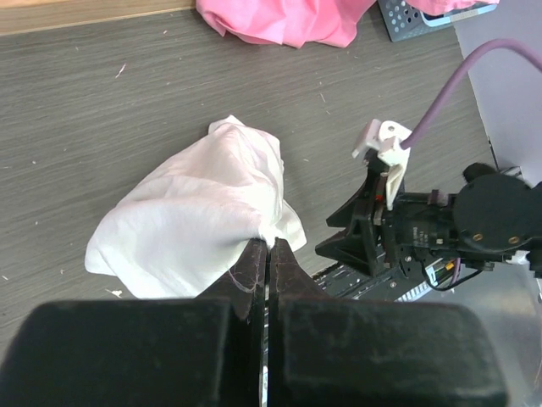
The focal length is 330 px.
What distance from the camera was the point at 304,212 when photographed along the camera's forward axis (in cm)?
53.4

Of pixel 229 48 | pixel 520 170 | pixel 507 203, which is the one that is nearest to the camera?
pixel 507 203

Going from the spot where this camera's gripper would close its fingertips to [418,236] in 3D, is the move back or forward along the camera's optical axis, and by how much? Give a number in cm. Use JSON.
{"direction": "forward", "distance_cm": 17.7}

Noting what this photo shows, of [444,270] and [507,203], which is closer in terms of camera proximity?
[507,203]

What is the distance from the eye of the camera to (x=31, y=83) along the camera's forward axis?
1.312 ft

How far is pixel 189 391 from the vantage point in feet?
0.098

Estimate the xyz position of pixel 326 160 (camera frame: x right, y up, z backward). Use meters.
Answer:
(0.093, 0.074, -0.555)

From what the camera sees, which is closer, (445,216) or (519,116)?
(445,216)

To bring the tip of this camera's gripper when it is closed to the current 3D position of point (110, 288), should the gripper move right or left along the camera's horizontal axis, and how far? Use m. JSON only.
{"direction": "left", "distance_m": 0.203}

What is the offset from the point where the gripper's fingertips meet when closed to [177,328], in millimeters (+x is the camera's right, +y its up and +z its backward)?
(-7, 5, 116)

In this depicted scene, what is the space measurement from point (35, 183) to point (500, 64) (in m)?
0.861

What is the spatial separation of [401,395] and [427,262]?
0.666 meters

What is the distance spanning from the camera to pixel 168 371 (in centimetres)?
3.1

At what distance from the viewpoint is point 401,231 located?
332 mm

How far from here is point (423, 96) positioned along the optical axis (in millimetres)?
650

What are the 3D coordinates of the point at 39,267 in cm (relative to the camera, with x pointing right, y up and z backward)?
(-27.7, -7.5, -39.3)

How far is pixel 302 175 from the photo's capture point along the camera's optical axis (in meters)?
0.536

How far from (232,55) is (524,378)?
885mm

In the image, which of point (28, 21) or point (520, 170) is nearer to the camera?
point (28, 21)

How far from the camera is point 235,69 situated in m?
0.502

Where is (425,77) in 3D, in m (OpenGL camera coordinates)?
(0.308, 0.253, -0.655)

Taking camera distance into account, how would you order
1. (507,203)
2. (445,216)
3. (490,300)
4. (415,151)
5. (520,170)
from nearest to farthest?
(507,203), (445,216), (415,151), (490,300), (520,170)

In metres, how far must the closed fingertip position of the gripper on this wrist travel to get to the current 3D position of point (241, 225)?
0.014

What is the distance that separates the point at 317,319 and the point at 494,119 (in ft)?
2.893

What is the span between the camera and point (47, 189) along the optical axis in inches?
15.77

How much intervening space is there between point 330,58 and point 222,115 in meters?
0.227

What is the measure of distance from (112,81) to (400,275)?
556mm
